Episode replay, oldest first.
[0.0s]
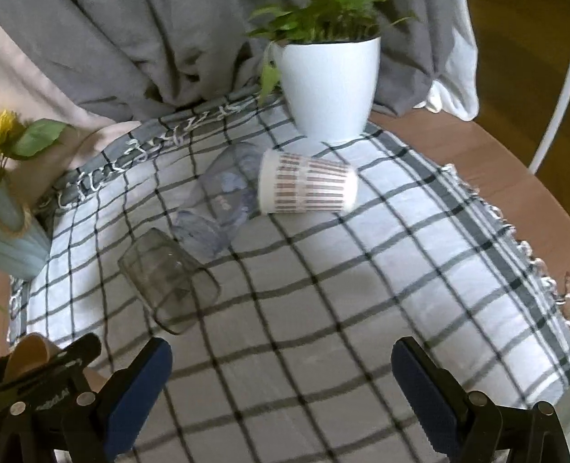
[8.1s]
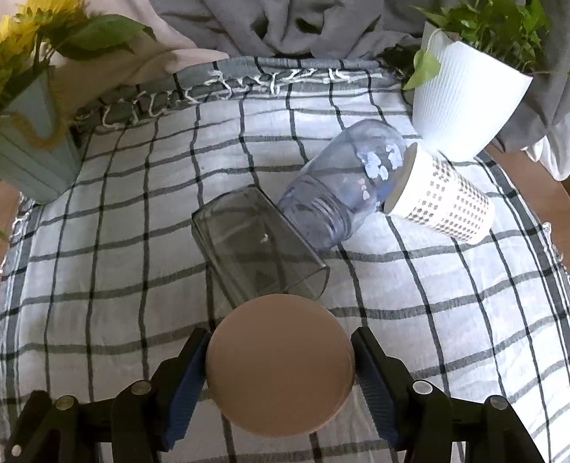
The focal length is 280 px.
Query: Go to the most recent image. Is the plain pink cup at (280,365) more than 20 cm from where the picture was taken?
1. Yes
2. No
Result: 2. No
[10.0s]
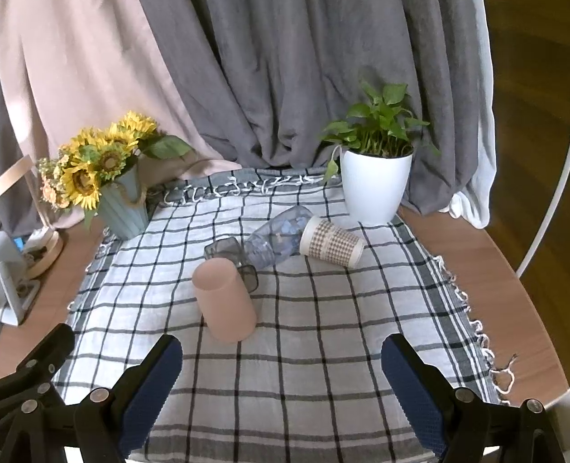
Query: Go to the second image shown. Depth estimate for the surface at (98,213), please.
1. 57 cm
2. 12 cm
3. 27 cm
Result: 3. 27 cm
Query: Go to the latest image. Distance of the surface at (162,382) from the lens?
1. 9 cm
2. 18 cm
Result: 1. 9 cm
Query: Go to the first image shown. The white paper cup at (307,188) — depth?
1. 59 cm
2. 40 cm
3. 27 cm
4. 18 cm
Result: 3. 27 cm
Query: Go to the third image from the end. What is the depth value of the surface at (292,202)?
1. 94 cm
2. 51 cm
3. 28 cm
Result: 3. 28 cm
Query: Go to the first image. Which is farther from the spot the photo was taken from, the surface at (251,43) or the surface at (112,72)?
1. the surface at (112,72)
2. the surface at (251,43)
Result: 2. the surface at (251,43)
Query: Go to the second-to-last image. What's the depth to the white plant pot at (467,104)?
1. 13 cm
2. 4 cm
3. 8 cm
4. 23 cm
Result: 4. 23 cm
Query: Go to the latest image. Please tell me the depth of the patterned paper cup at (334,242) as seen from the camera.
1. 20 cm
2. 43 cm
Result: 2. 43 cm
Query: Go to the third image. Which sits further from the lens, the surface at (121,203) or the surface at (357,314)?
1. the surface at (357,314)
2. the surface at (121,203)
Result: 2. the surface at (121,203)
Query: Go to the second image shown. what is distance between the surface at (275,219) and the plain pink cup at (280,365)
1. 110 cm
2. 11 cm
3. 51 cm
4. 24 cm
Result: 2. 11 cm
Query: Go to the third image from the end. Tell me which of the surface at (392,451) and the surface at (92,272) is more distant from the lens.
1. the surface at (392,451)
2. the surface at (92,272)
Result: 2. the surface at (92,272)
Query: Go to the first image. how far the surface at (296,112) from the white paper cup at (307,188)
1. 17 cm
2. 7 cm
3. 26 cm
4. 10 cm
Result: 1. 17 cm
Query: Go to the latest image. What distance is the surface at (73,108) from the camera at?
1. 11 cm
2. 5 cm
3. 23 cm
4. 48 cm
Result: 4. 48 cm
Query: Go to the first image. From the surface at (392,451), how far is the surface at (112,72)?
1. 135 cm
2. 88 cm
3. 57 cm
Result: 3. 57 cm
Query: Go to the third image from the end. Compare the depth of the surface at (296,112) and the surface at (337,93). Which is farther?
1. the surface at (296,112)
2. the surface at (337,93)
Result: 1. the surface at (296,112)
